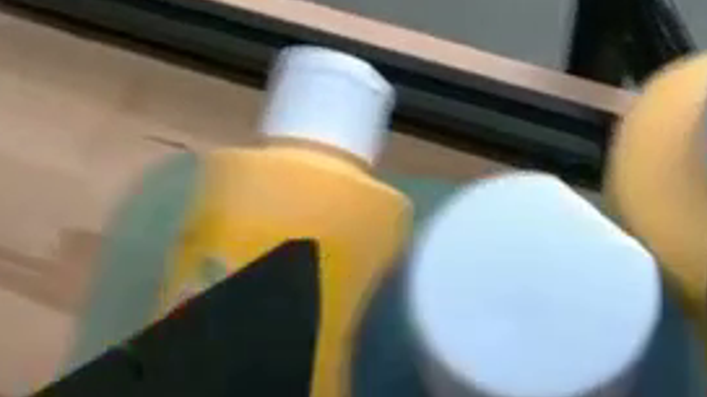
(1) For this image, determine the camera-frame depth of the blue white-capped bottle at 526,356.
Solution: 0.089m.
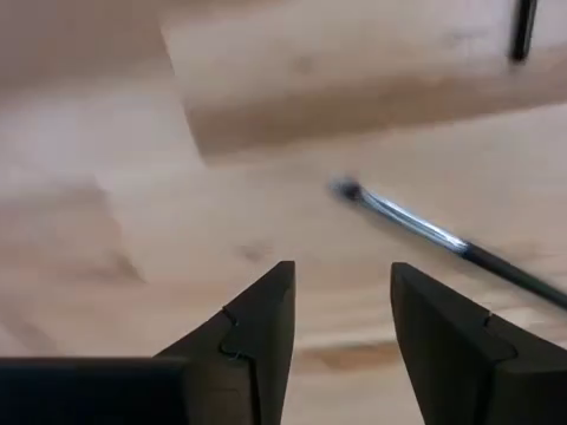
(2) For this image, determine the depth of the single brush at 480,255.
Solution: 0.141m.
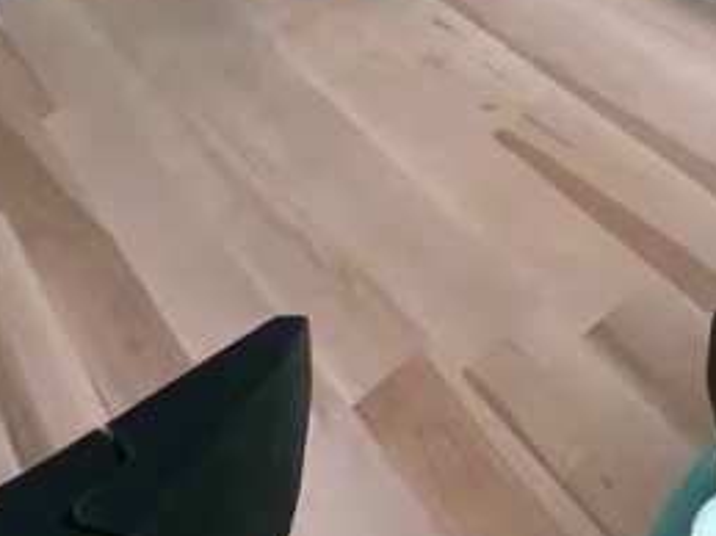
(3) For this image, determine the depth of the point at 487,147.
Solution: 0.433m.
